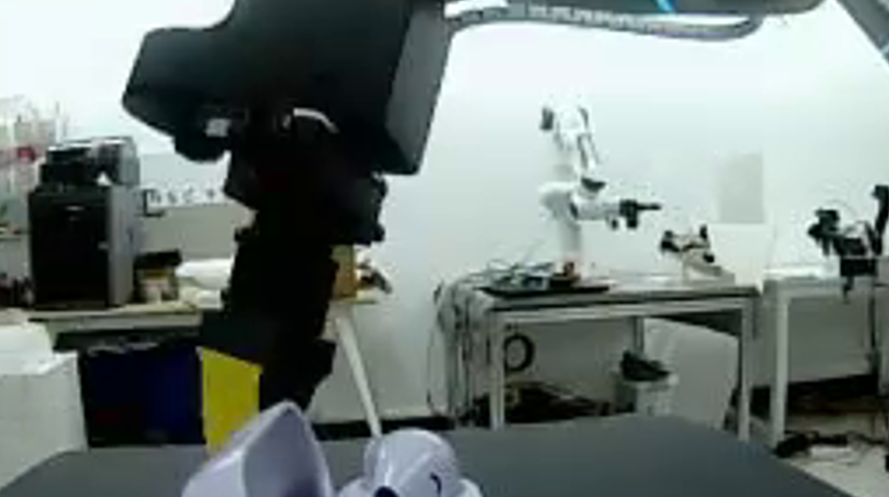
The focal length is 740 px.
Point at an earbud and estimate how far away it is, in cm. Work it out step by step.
Pixel: (414, 474)
Edges: (371, 491), (449, 452)
Size in the image = sqrt((449 - 371)**2 + (491 - 452)**2) = 87 px
Real size ~ 1.4 cm
Distance = focal length * real size / size in the image = 740 * 1.4 / 87 = 11.9 cm
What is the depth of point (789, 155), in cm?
319.9
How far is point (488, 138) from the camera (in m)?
3.113
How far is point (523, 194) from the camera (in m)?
3.135
